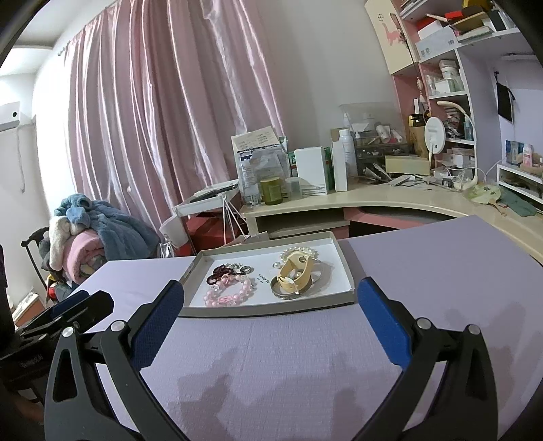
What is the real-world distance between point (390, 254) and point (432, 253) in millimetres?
88

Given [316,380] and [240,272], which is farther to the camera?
[240,272]

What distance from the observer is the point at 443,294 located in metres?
0.212

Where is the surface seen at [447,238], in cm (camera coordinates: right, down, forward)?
(36.8, 3.7, 32.2)

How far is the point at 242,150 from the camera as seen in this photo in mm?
861

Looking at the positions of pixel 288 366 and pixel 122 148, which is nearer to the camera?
pixel 288 366

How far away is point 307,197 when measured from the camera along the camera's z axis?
0.812m

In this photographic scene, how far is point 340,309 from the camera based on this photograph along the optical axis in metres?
0.259

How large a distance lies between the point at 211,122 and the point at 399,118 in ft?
3.373

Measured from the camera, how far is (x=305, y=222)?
0.813m

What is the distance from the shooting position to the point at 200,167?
1.088 metres

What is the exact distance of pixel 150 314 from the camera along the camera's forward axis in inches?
2.87

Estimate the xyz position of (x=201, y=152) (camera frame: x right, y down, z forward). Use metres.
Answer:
(-0.365, -0.360, 1.020)

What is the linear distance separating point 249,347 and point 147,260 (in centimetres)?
45.6

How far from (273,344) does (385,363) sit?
0.137m

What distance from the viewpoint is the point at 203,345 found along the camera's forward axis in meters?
0.241

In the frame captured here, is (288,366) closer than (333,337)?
Yes
